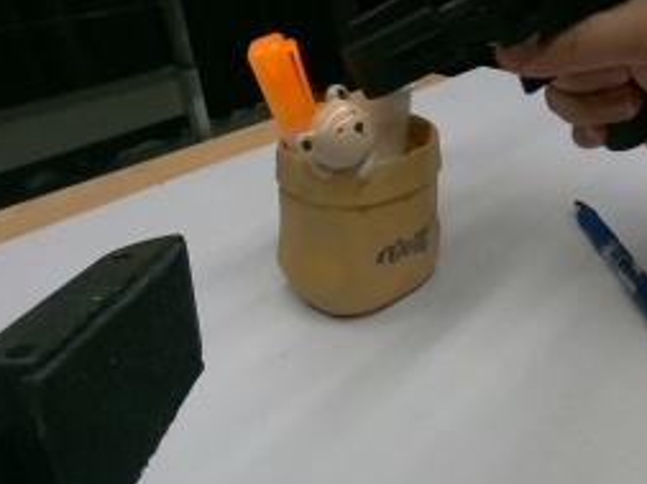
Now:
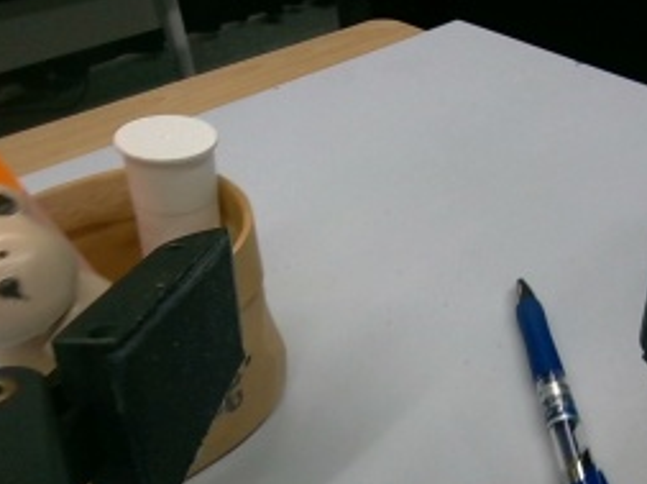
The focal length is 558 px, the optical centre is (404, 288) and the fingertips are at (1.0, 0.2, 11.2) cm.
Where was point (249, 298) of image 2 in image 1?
[422, 185]
